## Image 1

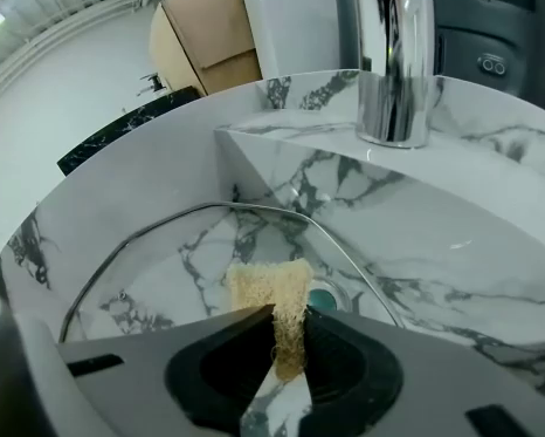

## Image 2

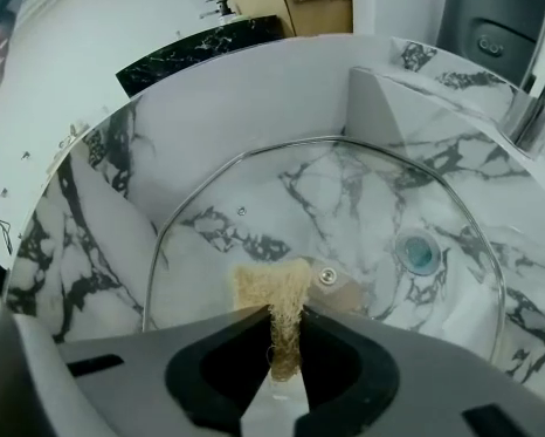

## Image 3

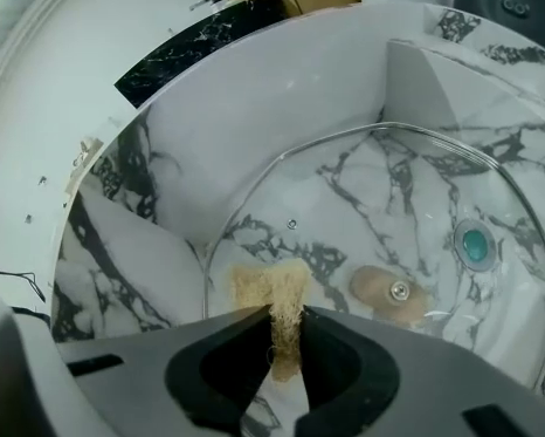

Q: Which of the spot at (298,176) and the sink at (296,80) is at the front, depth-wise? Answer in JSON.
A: {"result": "sink at (296,80)"}
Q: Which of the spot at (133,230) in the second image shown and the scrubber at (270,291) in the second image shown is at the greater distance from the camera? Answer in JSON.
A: {"result": "spot at (133,230) in the second image shown"}
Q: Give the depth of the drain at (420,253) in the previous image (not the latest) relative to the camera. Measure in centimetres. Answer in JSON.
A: {"result_cm": 16.1}
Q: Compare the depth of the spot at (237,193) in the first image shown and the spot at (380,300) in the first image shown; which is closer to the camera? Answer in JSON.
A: {"result": "spot at (380,300) in the first image shown"}
